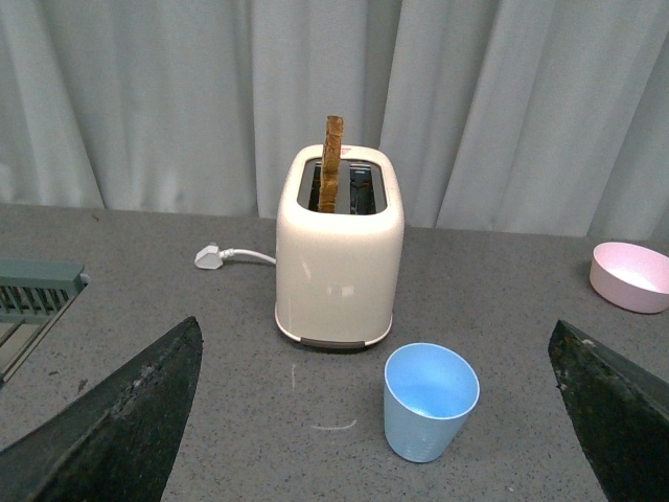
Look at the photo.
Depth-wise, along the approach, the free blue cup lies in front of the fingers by eight inches.
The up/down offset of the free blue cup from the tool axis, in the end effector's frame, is ten inches down.
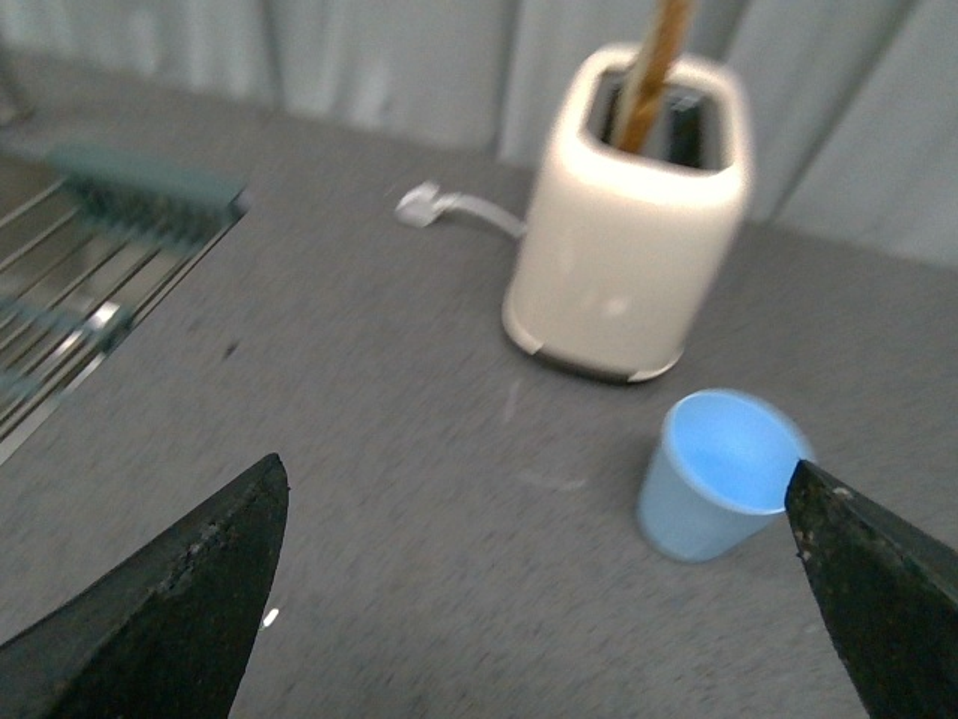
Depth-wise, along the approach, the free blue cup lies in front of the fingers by eight inches.
